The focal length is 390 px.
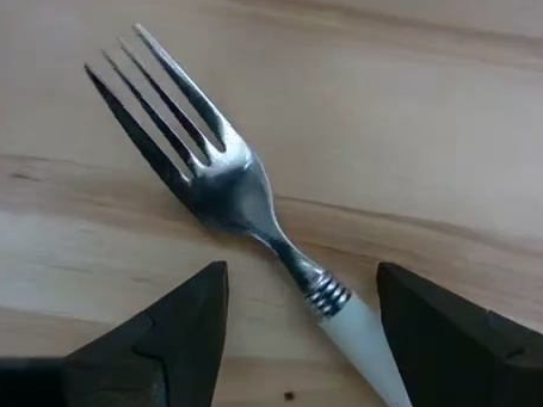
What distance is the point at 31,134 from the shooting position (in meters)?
0.11

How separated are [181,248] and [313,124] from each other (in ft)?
0.17

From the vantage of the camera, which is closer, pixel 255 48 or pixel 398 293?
pixel 398 293

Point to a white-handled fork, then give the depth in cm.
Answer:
(242, 199), 10.8 cm

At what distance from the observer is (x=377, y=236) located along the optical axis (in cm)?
11.4

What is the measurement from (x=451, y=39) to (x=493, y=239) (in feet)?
0.20

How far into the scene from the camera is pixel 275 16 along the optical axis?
0.11m

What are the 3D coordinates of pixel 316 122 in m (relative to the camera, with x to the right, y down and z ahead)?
(0.013, -0.023, 0.112)

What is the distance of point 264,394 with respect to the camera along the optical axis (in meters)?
0.11

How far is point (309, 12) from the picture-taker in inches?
4.36

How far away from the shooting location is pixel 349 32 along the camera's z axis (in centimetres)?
11.1

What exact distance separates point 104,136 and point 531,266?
13.2cm

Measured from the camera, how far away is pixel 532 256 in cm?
11.6

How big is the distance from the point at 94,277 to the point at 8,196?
3.4cm

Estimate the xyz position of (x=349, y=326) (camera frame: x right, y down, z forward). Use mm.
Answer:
(21, 34, 107)

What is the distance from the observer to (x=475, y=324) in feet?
0.23
